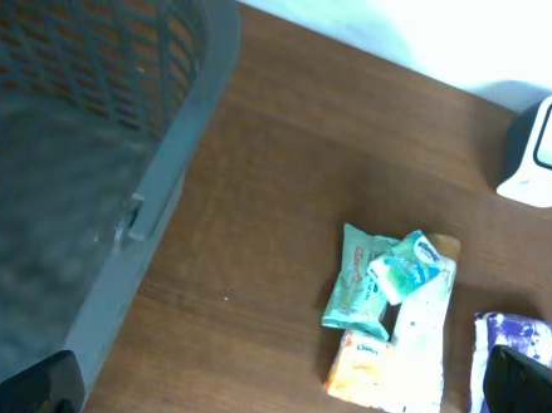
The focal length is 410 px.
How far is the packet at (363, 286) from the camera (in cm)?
48.3
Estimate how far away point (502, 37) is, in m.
0.498
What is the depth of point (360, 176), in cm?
53.7
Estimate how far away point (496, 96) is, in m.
0.594
